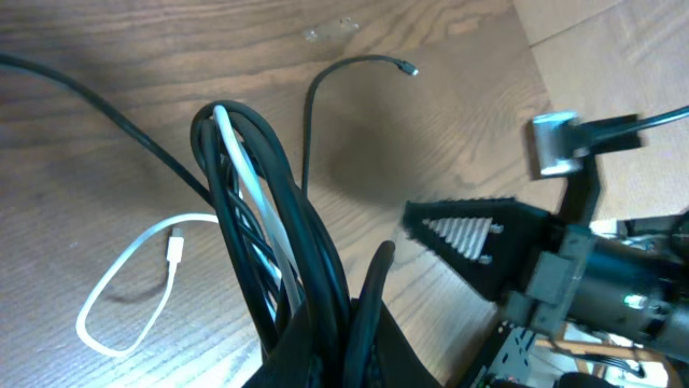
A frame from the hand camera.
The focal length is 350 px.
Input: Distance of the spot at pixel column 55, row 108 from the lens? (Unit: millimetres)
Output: Around 229 millimetres.
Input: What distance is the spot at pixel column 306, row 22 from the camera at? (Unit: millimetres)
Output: Roughly 370 millimetres.
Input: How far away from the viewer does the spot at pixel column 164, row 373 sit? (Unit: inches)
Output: Maybe 9.5 inches.
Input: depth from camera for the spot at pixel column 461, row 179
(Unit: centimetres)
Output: The spot at pixel column 461, row 179 sits about 49.0 centimetres away.
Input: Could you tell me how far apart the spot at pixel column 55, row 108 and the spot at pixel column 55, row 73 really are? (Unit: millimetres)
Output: About 24 millimetres.
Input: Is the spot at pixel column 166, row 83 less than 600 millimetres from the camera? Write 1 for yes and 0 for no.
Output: 1
